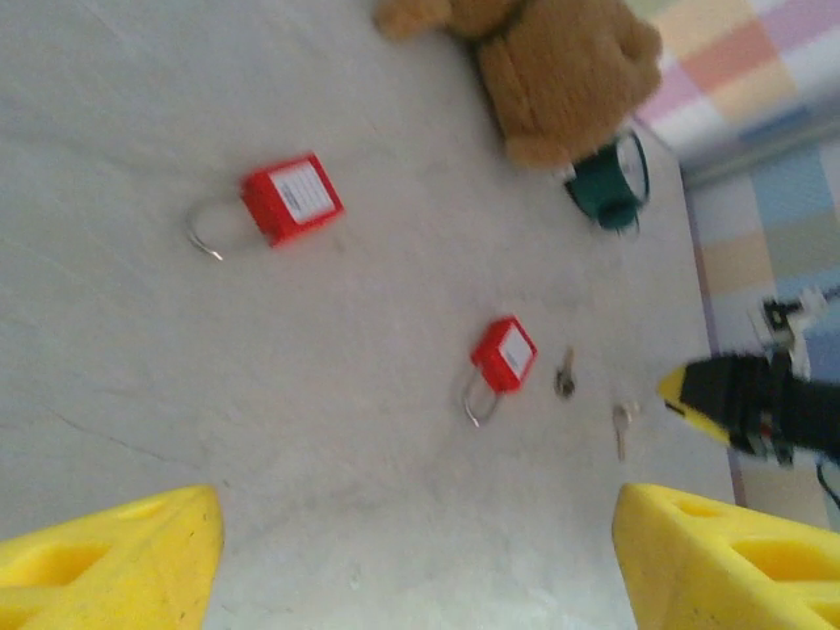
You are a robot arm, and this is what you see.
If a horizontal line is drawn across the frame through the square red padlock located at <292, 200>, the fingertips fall below it.
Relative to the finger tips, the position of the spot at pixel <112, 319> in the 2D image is higher.
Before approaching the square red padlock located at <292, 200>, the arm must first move 64 millimeters to the left and 8 millimeters up.
